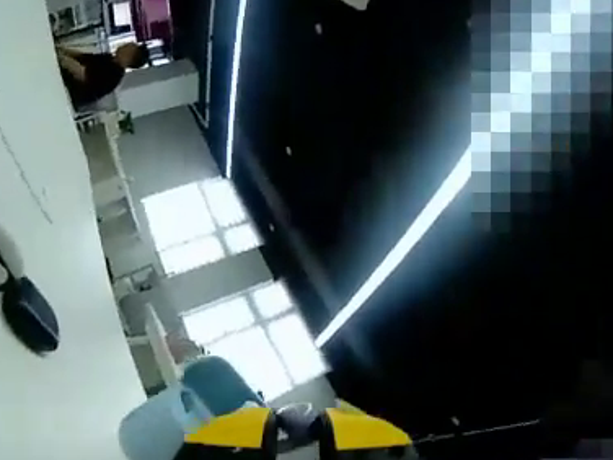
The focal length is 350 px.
1. What's the distance to the surface at [147, 25] from the camera position? Reply in plain English.
2.45 m.
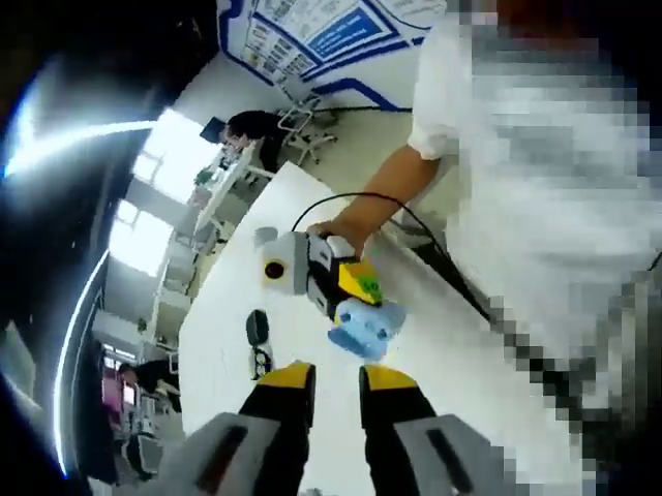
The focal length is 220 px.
2. What's the distance to the surface at [297, 156] from the camera position? Reply in plain English.
2.73 m.
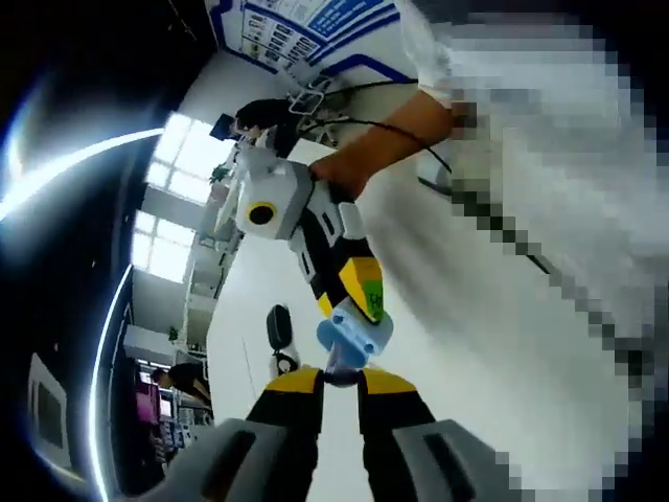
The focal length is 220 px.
3. What's the distance to the surface at [222, 168] from the camera position? Reply in plain English.
2.51 m.
